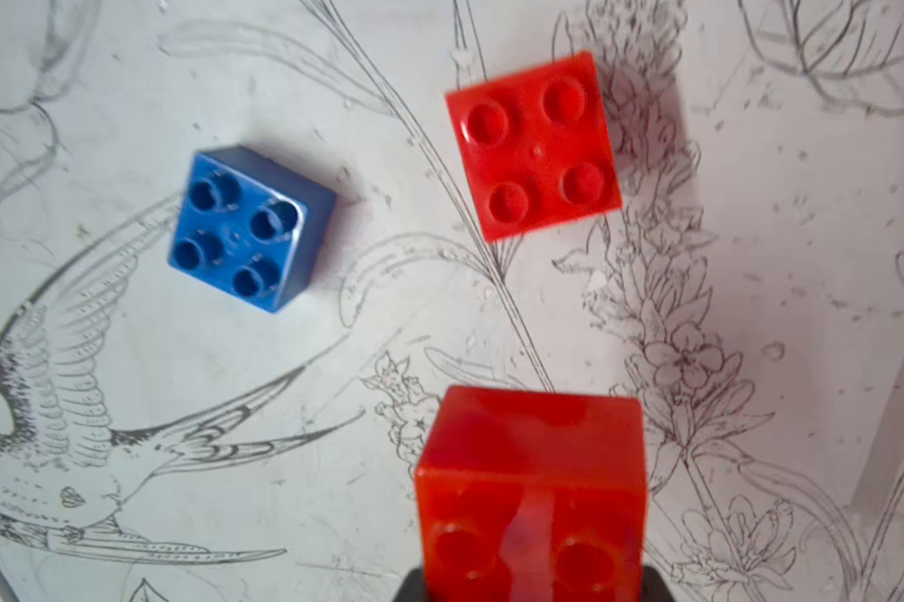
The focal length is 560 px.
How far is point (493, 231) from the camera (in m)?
0.12
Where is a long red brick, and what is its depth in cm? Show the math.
Position in the image: (527, 477)
Opposite edges: (426, 582), (639, 597)
Apparent size = √((639 - 426)² + (597 - 582)²) = 214 px
Real size ≈ 3.0 cm
Depth = focal length · real size / apparent size = 560 · 3.0 / 214 = 7.9 cm
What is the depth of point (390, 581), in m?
0.20
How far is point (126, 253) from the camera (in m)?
0.17
